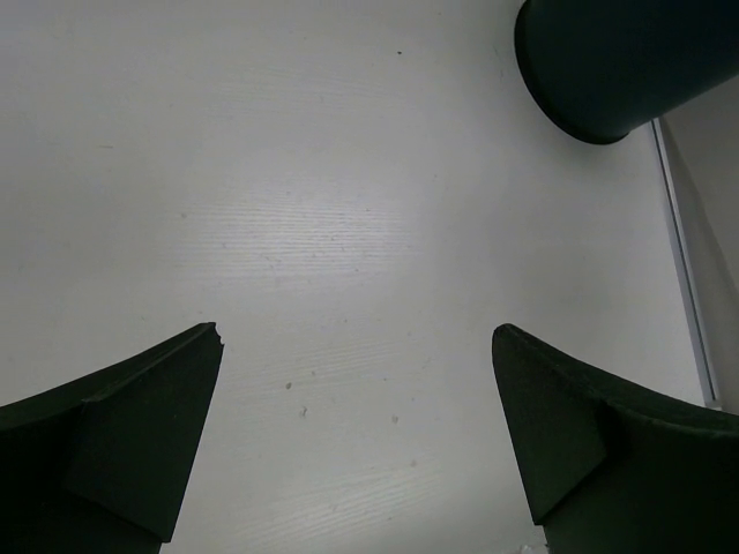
Tell me the distance between the camera and the point at column 596, row 502.
~3.2 inches.
How far is the point at column 192, row 95 from the point at column 596, row 502?
~17.3 inches.
Tell me whether the point at column 646, row 284 is closer to the camera than the point at column 75, row 185.
No.
How far is the point at column 449, row 261 from where the picture was taken?
~19.1 inches.
What's the distance to the point at column 192, row 95 from the camera position?
~16.0 inches.
Where along the depth axis is the point at column 368, row 503, counting from the camera?
~16.1 inches.
The point at column 40, row 435 — depth?
~2.8 inches.
Between the point at column 40, row 435 and the point at column 368, row 503, what's the distance?
~15.2 inches.
